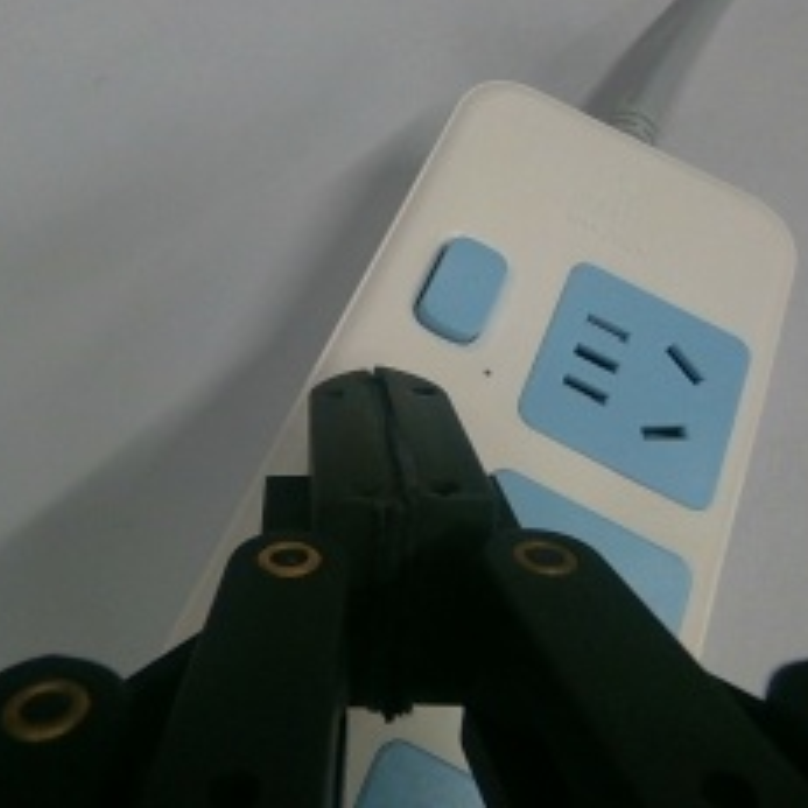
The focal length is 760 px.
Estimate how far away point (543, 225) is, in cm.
13.4
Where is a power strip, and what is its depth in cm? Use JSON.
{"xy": [575, 288], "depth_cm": 13.0}
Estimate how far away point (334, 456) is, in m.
0.08
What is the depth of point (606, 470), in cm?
11.8
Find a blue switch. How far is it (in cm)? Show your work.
Pixel: (463, 288)
Edge pixels: (430, 274), (492, 305)
Size in the image = sqrt((492 - 430)^2 + (305 - 274)^2) = 69 px
True size: about 1.1 cm
Distance from the camera = focal length * true size / size in the image = 760 * 1.1 / 69 = 12.1 cm
